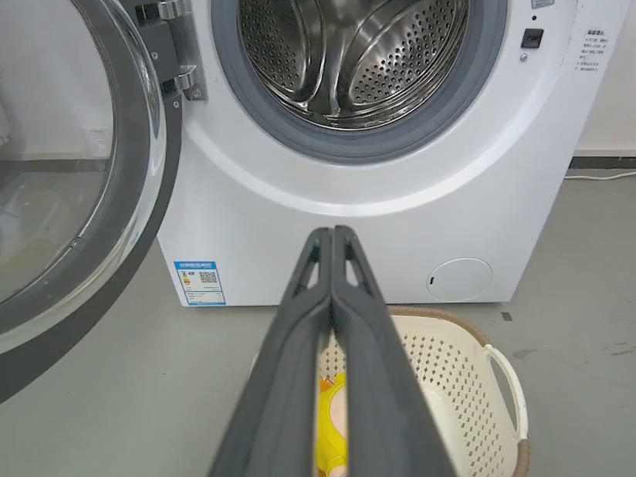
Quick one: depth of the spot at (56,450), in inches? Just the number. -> 21.8
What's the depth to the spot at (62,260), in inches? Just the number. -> 14.0
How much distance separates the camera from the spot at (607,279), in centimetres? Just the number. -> 75.0
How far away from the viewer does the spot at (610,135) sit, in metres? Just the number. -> 1.010
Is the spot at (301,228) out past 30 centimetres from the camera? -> Yep.
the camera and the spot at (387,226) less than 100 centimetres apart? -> Yep.
